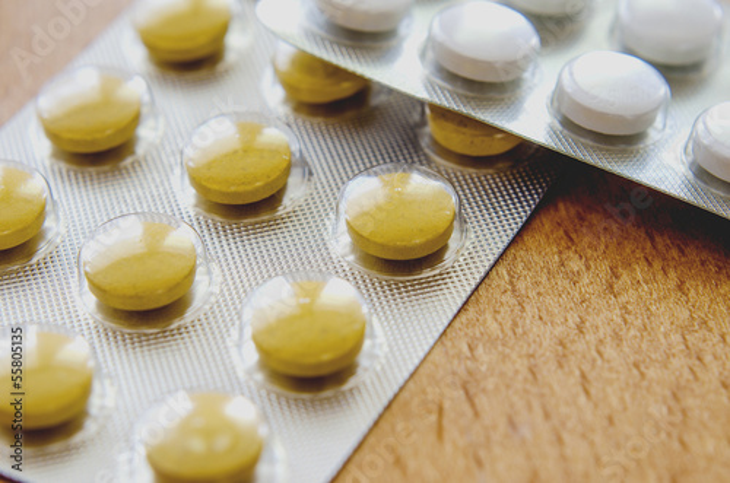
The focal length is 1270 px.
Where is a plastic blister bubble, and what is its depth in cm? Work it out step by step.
Pixel: (286, 318)
Edge pixels: (234, 329), (384, 345)
Size in pixels = √((384 - 234)² + (345 - 329)²) = 151 px
True size ≈ 1.0 cm
Distance = focal length · true size / size in pixels = 1270 · 1.0 / 151 = 8.4 cm
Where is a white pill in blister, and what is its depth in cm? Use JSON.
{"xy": [611, 94], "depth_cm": 9.7}
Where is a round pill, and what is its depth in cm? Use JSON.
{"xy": [308, 326], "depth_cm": 8.6}
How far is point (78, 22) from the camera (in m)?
0.117
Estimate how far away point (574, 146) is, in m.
0.097
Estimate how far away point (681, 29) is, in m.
0.105
